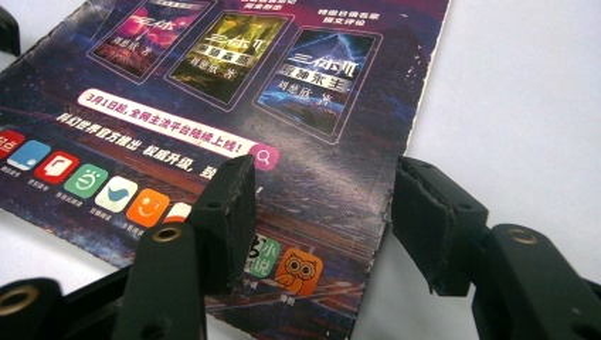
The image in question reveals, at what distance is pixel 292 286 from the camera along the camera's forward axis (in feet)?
0.281

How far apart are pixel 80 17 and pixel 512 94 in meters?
0.225

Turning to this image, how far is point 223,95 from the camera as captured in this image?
13.1 cm

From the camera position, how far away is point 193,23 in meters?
0.162

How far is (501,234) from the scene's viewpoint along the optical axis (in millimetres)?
61

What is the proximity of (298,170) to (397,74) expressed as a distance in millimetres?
68

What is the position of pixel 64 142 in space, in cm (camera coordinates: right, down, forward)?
(-9.7, -1.2, 12.6)

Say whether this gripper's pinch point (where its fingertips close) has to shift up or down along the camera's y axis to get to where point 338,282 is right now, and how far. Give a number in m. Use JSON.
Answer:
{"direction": "down", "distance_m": 0.023}

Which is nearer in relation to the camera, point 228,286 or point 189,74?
point 228,286

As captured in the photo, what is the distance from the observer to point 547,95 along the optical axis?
0.132m

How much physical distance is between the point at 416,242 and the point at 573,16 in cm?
16.7

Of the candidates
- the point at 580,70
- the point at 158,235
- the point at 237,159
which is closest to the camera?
the point at 158,235

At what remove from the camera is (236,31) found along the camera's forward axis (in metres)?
0.156

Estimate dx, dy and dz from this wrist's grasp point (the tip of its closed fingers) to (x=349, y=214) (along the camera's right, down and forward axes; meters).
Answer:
(0.007, 0.005, -0.016)

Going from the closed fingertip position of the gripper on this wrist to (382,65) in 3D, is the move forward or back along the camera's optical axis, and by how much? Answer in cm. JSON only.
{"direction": "forward", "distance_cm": 2.6}

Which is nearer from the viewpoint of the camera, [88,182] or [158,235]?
[158,235]

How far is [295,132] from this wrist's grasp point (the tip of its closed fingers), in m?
0.025

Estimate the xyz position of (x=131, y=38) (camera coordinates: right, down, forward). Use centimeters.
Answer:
(-8.7, -6.9, 15.9)

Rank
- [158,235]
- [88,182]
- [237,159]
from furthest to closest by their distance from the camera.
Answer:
[88,182] > [237,159] > [158,235]

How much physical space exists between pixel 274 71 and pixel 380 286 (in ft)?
0.328

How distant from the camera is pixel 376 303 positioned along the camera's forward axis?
0.092 metres

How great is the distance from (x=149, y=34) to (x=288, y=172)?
11.7 cm

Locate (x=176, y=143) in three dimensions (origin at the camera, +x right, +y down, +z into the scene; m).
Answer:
(-0.046, -0.010, 0.114)

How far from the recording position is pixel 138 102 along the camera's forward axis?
0.132 meters

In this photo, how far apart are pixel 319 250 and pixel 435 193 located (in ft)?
0.121

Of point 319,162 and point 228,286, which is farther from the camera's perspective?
point 319,162

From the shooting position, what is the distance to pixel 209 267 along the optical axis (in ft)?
0.217
